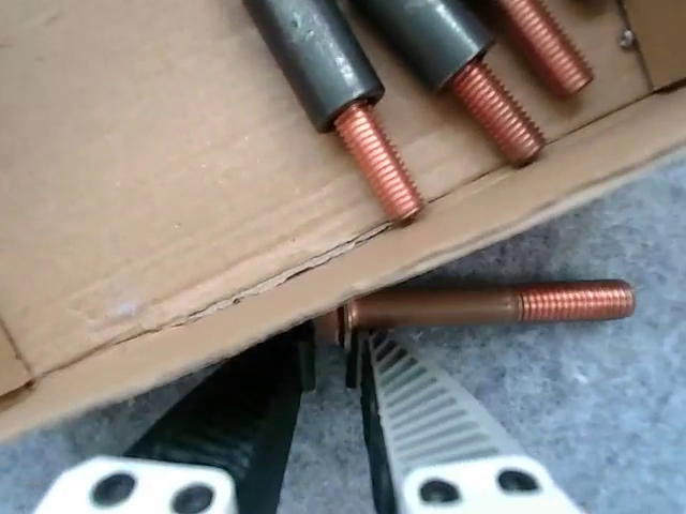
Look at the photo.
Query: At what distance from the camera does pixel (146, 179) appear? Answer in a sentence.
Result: I'd say 12.1 centimetres.
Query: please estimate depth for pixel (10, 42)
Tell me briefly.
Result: Maybe 12.0 centimetres.
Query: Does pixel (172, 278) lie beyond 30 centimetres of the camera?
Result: No.
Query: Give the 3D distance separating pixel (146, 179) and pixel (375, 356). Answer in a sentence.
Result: I get 7.1 centimetres.
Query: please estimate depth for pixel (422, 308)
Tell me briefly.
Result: Close to 11.1 centimetres.
